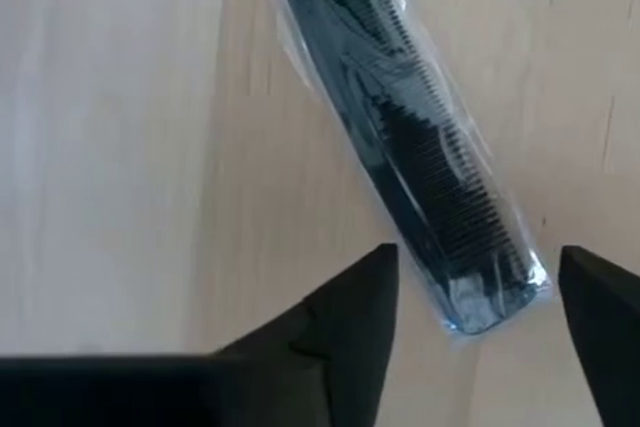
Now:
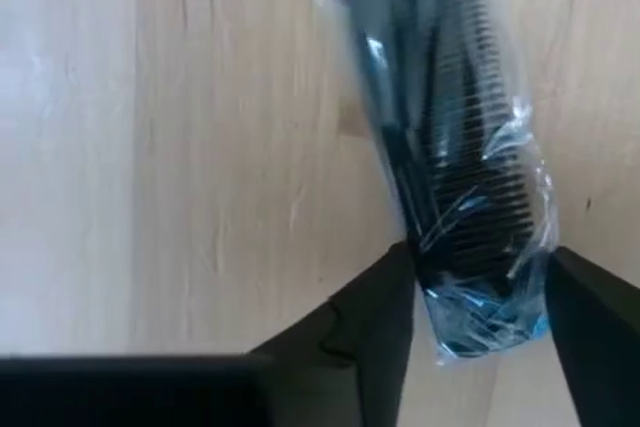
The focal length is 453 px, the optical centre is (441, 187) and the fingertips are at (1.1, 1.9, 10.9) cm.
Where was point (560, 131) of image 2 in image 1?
[520, 166]
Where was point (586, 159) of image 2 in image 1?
[541, 185]
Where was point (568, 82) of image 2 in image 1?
[524, 131]
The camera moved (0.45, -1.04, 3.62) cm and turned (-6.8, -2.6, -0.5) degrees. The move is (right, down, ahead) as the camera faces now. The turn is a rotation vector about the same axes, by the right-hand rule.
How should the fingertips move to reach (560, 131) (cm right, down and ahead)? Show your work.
In image 1: (520, 166)
Lens distortion: small
With the camera's turn undone = (520, 166) rotated by (6.8, 2.6, 0.5) degrees = (543, 112)
Shift in y = 112 - 131 = -19 px
Pixels from centre = 112 - 187 = -75 px
Depth = (focal length * move down - pixels from centre * move ahead) / shift = (453 * (-1.04) - (-75) * 3.62) / (-19) = (-471.12 - (-271.5)) / (-19) = -199.62 / (-19) = 10.5 cm
Right of the camera = (x - centre x) * depth / focal length = (560 - 441) * 10.5 / 453 = 2.8 cm
Down from the camera = (y - centre y) * depth / focal length = (131 - 187) * 10.5 / 453 = -1.3 cm
Offset = (right, down, depth) - fingertips = (2.8, -1.3, 10.5) - (1.1, 1.9, 10.9) = (1.7, -3.2, -0.4) cm
If I closed now, would that point be between the fingertips? no
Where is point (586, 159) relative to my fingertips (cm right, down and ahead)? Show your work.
In image 1: (541, 185)
Lens distortion: small
With the camera's turn undone = (541, 185) rotated by (6.8, 2.6, 0.5) degrees = (564, 132)
Shift in y = 132 - 159 = -27 px
Pixels from centre = 132 - 187 = -55 px
Depth = (focal length * move down - pixels from centre * move ahead) / shift = (453 * (-1.04) - (-55) * 3.62) / (-27) = (-471.12 - (-199.1)) / (-27) = -272.02 / (-27) = 10.1 cm
Right of the camera = (x - centre x) * depth / focal length = (586 - 441) * 10.1 / 453 = 3.2 cm
Down from the camera = (y - centre y) * depth / focal length = (159 - 187) * 10.1 / 453 = -0.6 cm
Offset = (right, down, depth) - fingertips = (3.2, -0.6, 10.1) - (1.1, 1.9, 10.9) = (2.1, -2.5, -0.8) cm
If I closed now, would that point be between the fingertips? no
